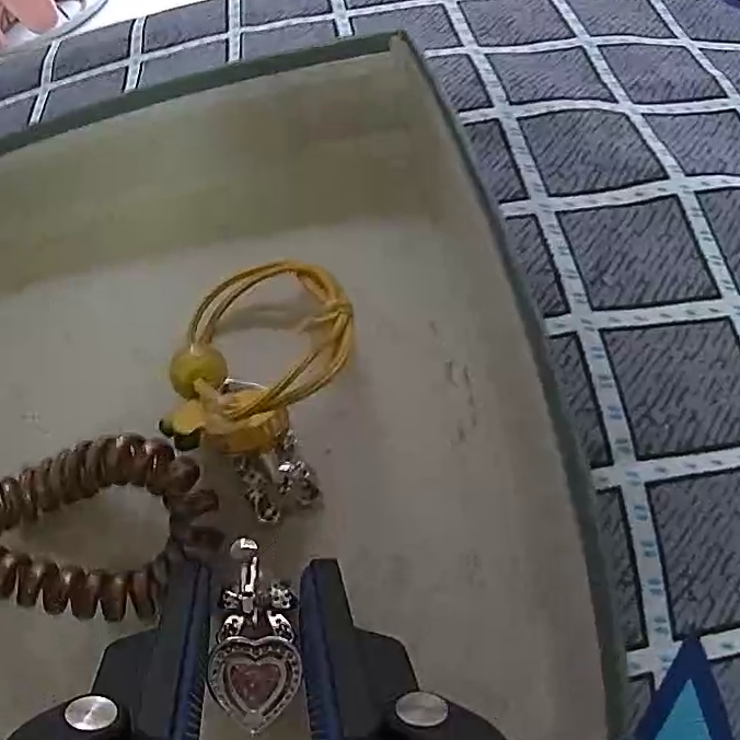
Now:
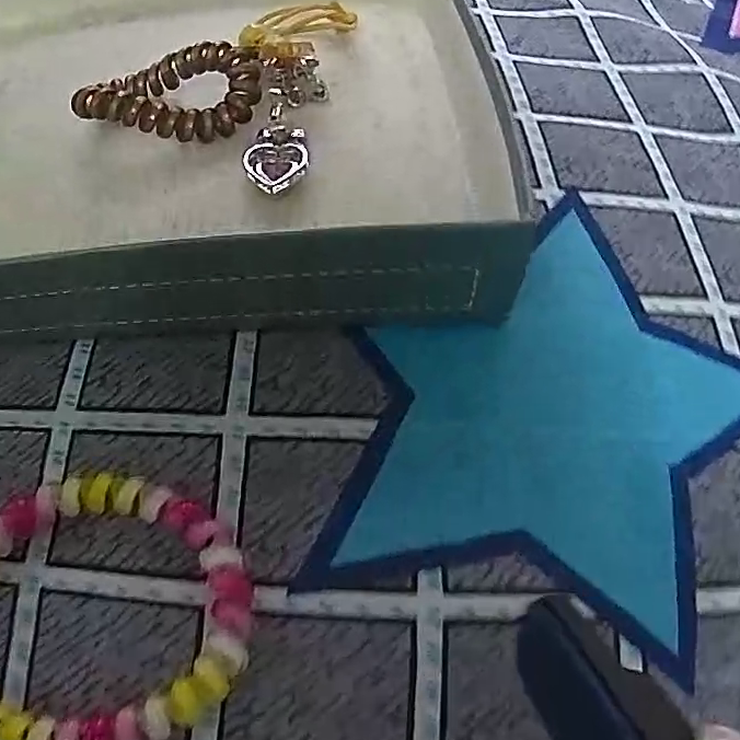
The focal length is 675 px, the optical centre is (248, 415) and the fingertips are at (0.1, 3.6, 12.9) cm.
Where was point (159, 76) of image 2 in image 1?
[65, 476]
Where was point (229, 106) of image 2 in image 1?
[174, 539]
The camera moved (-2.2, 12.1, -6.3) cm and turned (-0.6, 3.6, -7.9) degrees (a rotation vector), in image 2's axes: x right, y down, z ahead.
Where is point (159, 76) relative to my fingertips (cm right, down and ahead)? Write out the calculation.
Match in image 1: (65, 476)
Lens distortion: too large to triangulate
Depth ≈ 20.5 cm
Right of the camera ≈ -3.0 cm
Down from the camera ≈ -11.4 cm
From the fingertips = (right, down, depth) − fingertips = (-3.0, -11.4, 20.5) − (0.1, 3.6, 12.9) = (-3.1, -15.0, 7.6) cm
Would closing now pinch that exact spot? no
